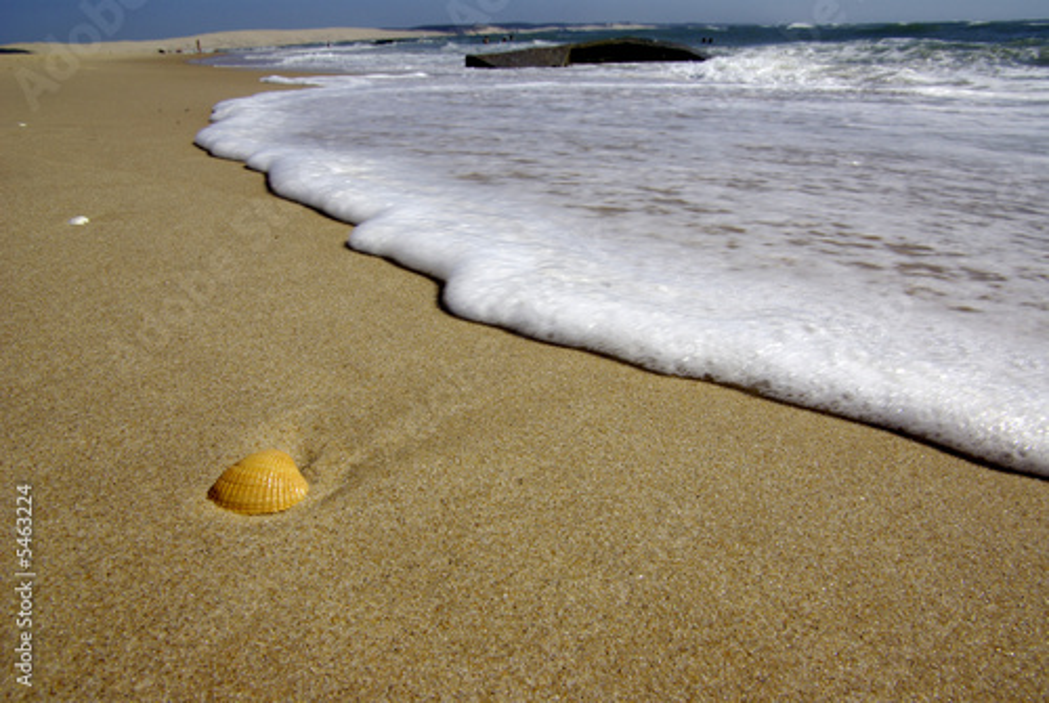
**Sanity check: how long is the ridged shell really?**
37mm

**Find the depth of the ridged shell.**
326mm

